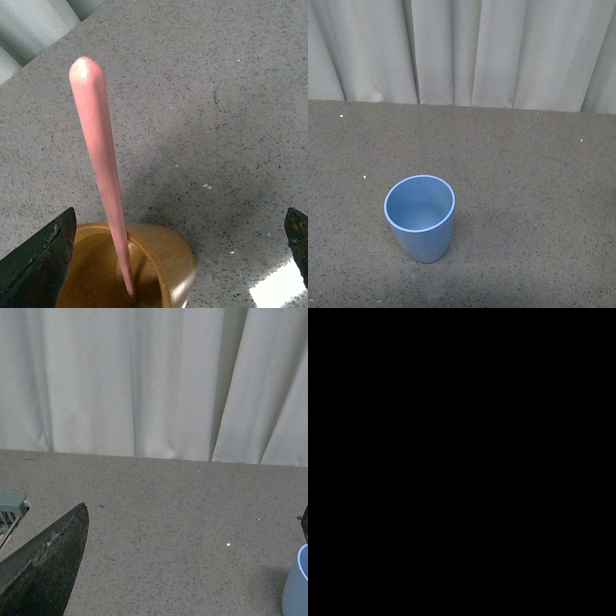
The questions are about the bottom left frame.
Give the along-axis distance from the fingertip plane to the blue cup at pixel 304,590.
Answer:
About 3.9 inches.
Would the gripper have to move left or right to meet the blue cup at pixel 304,590?
Answer:
Right.
